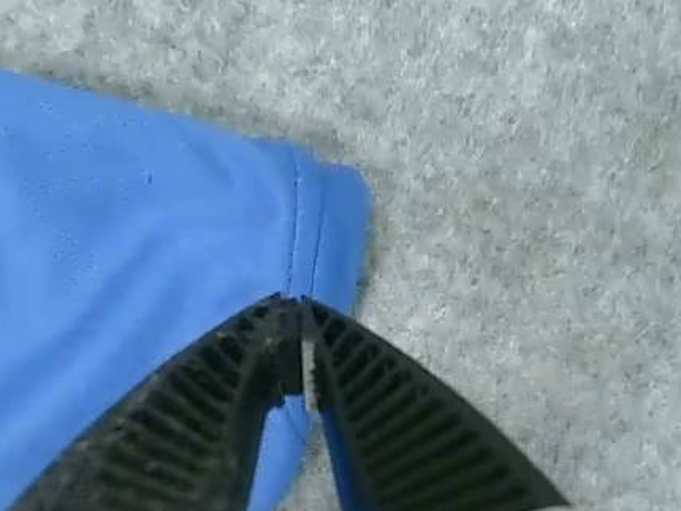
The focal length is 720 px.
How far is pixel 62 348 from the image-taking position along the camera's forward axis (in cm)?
17.0

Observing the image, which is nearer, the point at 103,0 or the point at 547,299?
the point at 103,0

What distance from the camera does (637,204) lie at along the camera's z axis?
0.21 meters

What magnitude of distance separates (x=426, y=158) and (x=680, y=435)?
4.75 inches

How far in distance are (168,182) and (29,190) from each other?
31 mm

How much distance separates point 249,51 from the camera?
177mm

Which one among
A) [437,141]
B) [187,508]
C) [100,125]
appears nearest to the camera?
[187,508]

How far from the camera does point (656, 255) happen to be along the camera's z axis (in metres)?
0.21

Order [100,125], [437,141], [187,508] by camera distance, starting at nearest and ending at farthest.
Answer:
1. [187,508]
2. [100,125]
3. [437,141]

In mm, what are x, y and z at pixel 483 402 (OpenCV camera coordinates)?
(41, 42, 209)

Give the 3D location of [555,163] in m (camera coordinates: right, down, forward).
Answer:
(0.060, -0.026, 0.198)

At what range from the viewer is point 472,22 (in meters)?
0.18

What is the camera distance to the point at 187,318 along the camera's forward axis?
0.17 meters

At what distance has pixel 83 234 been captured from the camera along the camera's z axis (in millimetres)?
166

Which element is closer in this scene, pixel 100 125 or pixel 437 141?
pixel 100 125

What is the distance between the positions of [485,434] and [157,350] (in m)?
0.10

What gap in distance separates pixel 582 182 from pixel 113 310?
0.13 metres

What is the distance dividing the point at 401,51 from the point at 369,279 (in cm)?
6.1

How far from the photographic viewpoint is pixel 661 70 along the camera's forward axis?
0.20 metres

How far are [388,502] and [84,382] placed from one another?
0.348 feet

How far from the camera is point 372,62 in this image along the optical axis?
7.17 inches

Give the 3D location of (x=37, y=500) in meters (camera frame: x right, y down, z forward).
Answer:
(-0.035, 0.029, 0.087)
